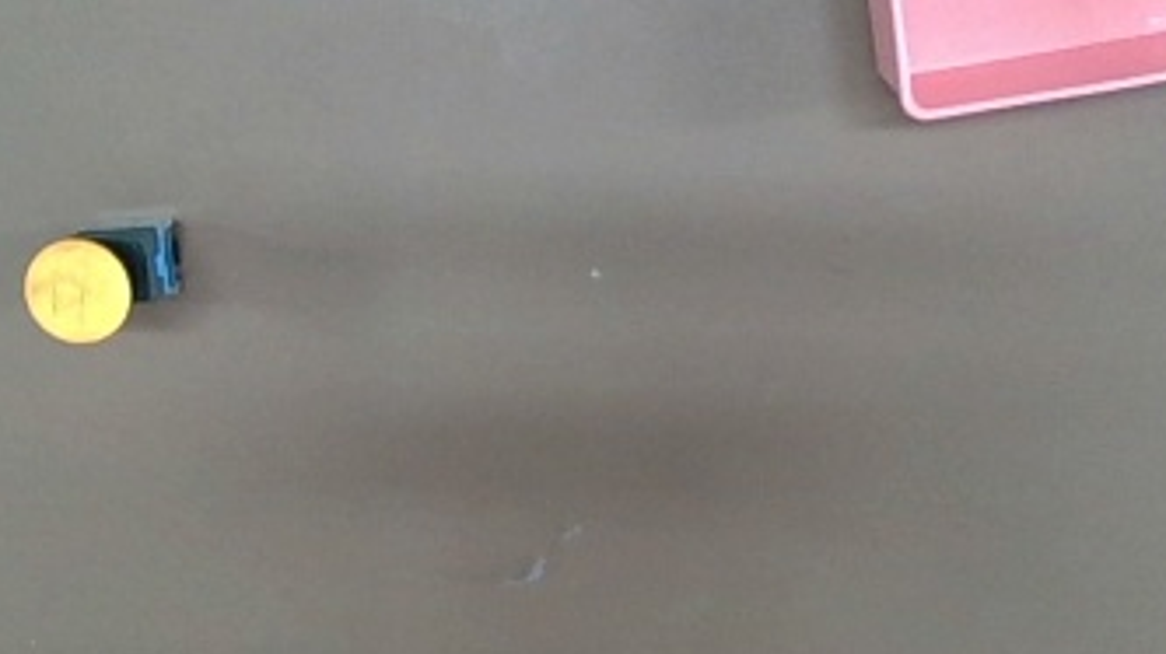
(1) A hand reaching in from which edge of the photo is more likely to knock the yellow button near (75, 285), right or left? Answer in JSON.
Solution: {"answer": "left"}
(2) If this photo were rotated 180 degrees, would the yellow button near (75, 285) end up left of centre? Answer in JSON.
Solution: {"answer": "no"}
